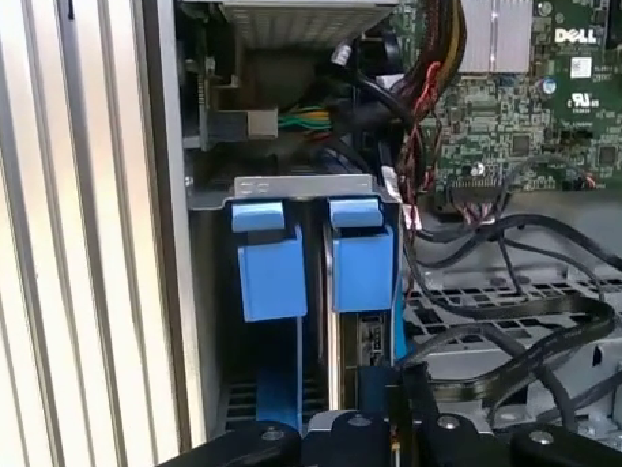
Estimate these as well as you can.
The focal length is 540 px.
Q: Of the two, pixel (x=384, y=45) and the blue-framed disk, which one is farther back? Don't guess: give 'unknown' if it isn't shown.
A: pixel (x=384, y=45)
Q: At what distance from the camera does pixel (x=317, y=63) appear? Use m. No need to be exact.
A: 0.29 meters
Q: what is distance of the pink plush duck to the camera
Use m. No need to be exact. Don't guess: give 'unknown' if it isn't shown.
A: unknown
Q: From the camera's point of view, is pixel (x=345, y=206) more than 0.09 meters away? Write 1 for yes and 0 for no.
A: 1
